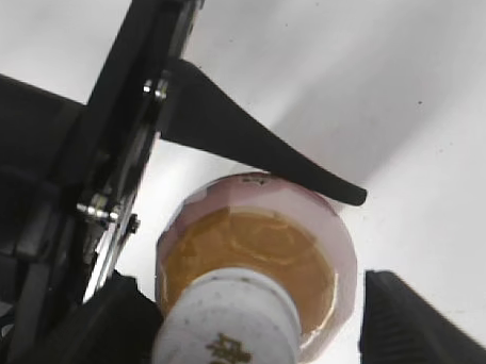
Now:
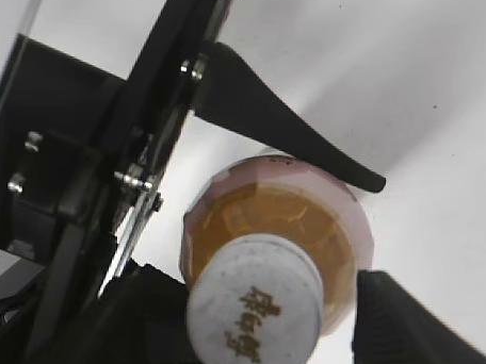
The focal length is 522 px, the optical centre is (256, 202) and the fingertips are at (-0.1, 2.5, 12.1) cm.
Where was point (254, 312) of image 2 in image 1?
[223, 360]
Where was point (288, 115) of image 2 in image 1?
[259, 131]
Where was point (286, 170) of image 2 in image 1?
[259, 191]
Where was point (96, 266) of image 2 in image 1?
[68, 299]
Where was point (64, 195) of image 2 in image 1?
[22, 234]
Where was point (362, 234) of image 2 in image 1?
[344, 253]
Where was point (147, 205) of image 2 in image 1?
[120, 231]
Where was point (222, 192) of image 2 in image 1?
[193, 217]
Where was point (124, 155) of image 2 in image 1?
[87, 185]
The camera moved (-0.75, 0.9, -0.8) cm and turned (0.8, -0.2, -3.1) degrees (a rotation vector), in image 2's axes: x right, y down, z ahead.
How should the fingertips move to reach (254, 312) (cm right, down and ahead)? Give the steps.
Match in image 1: (223, 360)
Lens distortion: small
With the camera's turn undone = (223, 360) rotated by (-0.8, 0.2, 3.1) degrees = (216, 366)
Parallax in y = 366 - 312 = 54 px
Pixels from centre = 366 - 202 = 164 px
Depth = (focal length * move down - pixels from centre * move ahead) / parallax = (522 * 0.9 - 164 * (-0.8)) / 54 = (469.8 - (-131.2)) / 54 = 601 / 54 = 11.1 cm
Right of the camera = (x - centre x) * depth / focal length = (254 - 256) * 11.1 / 522 = 0.0 cm
Down from the camera = (y - centre y) * depth / focal length = (312 - 202) * 11.1 / 522 = 2.3 cm
Offset = (right, down, depth) - fingertips = (0.0, 2.3, 11.1) - (-0.1, 2.5, 12.1) = (0.1, -0.2, -1.0) cm
Between the fingers? yes
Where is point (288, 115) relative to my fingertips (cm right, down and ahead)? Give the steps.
Match in image 1: (259, 131)
Lens distortion: small
With the camera's turn undone = (259, 131) rotated by (-0.8, 0.2, 3.1) degrees = (264, 139)
Parallax in x = 264 - 288 = -24 px
Pixels from centre = 264 - 256 = 8 px
Depth = (focal length * move right - pixels from centre * move ahead) / parallax = (522 * (-0.75) - 8 * (-0.8)) / (-24) = (-391.5 - (-6.4)) / (-24) = -385.1 / (-24) = 16.0 cm
Right of the camera = (x - centre x) * depth / focal length = (288 - 256) * 16.0 / 522 = 1.0 cm
Down from the camera = (y - centre y) * depth / focal length = (115 - 202) * 16.0 / 522 = -2.7 cm
Offset = (right, down, depth) - fingertips = (1.0, -2.7, 16.0) - (-0.1, 2.5, 12.1) = (1.1, -5.2, 3.9) cm
Between the fingers? no
